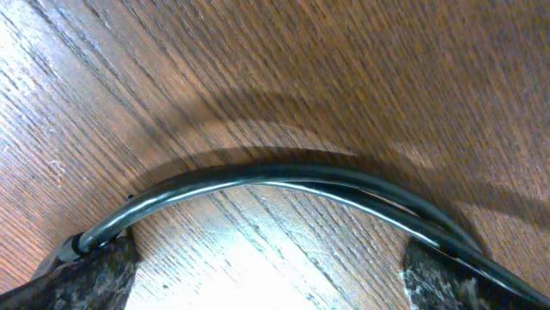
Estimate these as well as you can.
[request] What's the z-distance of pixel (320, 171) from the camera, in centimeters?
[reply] ~8.3 centimeters
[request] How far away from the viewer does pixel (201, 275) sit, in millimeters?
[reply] ~101 millimeters
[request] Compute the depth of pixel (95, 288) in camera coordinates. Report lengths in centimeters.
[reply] ~7.4 centimeters
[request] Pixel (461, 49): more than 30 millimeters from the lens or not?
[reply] yes
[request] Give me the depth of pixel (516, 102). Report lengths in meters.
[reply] ~0.080 meters
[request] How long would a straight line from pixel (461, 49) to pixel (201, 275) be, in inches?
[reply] ~4.3 inches
